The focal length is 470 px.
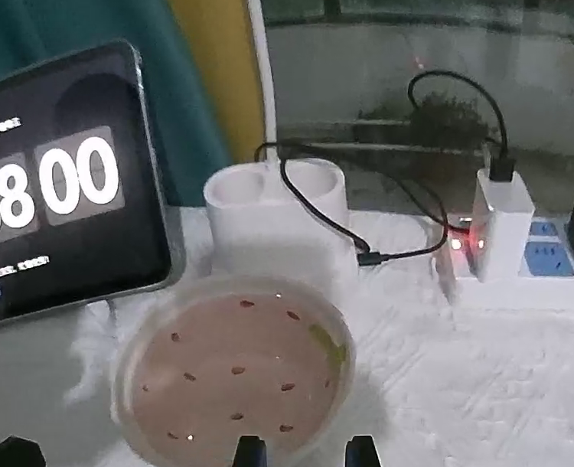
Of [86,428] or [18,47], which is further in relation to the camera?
[18,47]

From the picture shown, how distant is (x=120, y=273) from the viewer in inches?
12.53

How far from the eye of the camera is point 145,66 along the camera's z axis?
0.299 meters

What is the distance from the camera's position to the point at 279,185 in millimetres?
296

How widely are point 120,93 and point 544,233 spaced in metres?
0.309

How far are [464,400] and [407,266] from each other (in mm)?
112

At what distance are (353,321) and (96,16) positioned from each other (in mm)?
267

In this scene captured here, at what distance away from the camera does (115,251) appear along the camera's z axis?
31.5 cm

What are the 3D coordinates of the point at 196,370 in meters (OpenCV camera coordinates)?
(-0.054, 0.078, 0.263)

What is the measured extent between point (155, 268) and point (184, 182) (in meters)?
0.081

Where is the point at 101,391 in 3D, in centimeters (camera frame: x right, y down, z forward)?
(-12.0, 9.6, 27.2)

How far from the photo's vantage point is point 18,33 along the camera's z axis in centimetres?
31.7

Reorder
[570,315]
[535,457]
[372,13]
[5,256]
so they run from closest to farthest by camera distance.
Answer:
[535,457] → [570,315] → [5,256] → [372,13]

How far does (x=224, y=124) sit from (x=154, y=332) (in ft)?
0.529

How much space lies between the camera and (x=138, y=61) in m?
0.294

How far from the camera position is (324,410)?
0.677ft

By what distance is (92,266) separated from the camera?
0.315 metres

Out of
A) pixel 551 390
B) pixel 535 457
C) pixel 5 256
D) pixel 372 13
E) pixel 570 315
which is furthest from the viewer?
pixel 372 13

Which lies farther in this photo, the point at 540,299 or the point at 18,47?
the point at 18,47

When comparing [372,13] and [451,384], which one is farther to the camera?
[372,13]

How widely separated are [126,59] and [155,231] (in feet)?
0.400

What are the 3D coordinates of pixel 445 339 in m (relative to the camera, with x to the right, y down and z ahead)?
(0.099, 0.064, 0.276)

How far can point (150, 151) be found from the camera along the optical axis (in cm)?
30.7
